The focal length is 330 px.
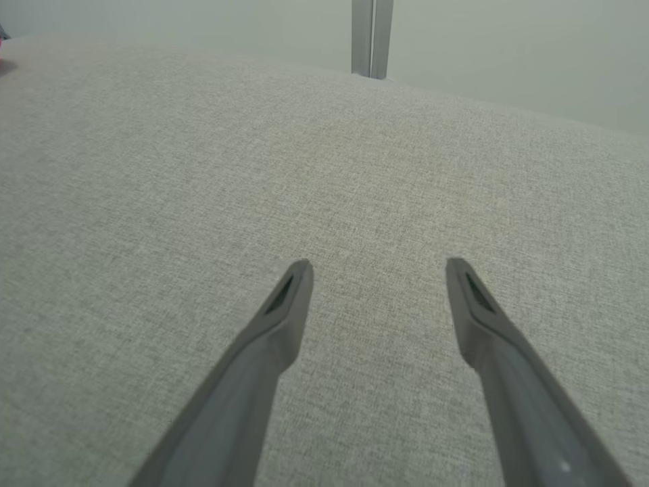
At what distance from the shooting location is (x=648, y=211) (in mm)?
197

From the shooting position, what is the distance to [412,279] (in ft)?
0.548

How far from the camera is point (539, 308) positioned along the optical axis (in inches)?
6.03

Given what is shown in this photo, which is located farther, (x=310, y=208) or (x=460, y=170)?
(x=460, y=170)

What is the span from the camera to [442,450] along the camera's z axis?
12.1 centimetres

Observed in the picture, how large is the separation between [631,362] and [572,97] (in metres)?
0.602

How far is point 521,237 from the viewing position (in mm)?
182

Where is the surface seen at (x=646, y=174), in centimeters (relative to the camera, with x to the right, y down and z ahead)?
(25.3, -5.5, 22.8)

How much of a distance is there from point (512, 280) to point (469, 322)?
104mm

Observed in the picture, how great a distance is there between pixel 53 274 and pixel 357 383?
0.162 metres

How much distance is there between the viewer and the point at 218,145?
0.247 metres

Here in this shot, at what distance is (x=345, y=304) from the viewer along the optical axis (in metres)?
0.160

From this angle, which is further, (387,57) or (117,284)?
(387,57)

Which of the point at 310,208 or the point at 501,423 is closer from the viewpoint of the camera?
the point at 501,423

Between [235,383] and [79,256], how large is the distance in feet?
0.537

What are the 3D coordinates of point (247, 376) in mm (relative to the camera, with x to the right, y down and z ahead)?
(-15, 27, 70)

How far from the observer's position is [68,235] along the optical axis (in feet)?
0.647
